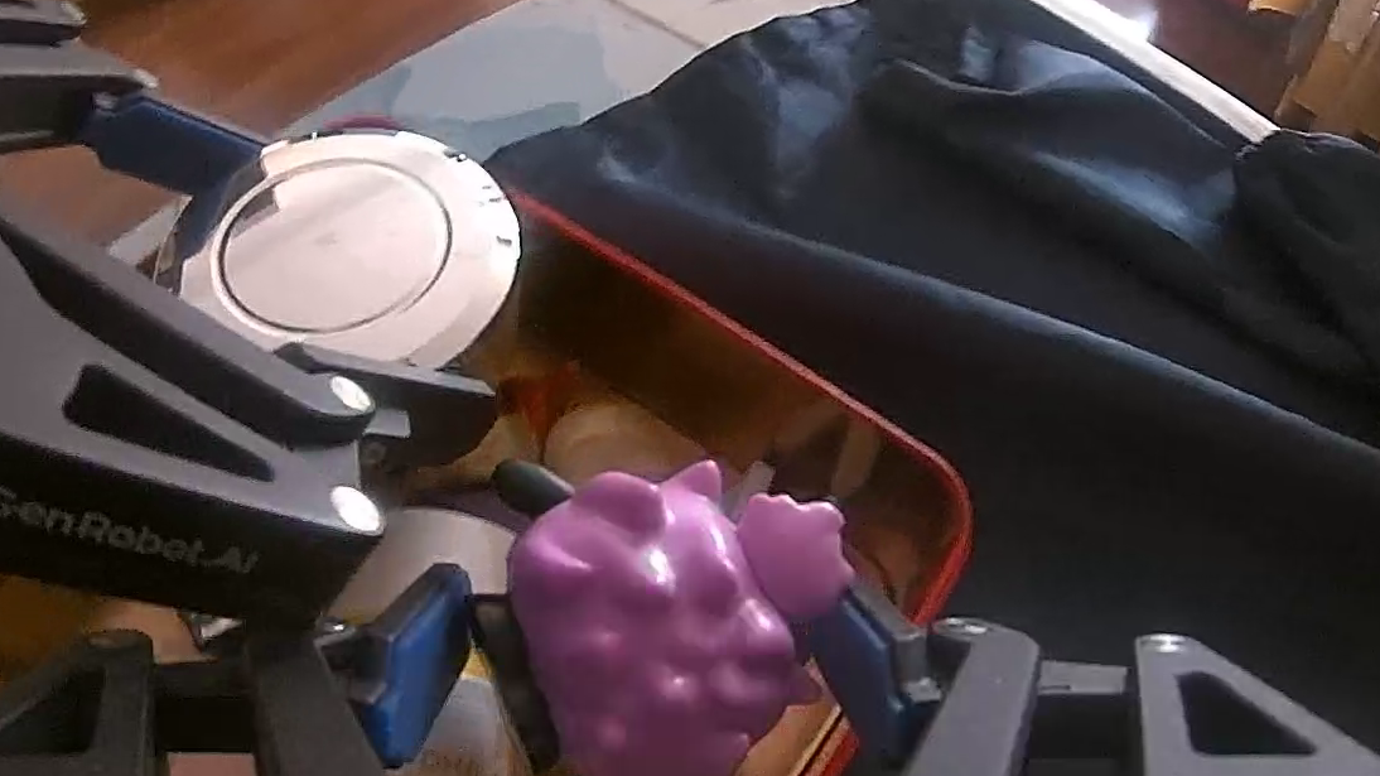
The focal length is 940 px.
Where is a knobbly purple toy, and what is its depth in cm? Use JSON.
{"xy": [655, 629], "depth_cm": 11.9}
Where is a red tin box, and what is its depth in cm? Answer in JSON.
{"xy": [939, 515], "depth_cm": 19.2}
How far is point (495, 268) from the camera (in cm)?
18.5
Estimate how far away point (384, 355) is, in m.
0.17
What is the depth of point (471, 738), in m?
0.15
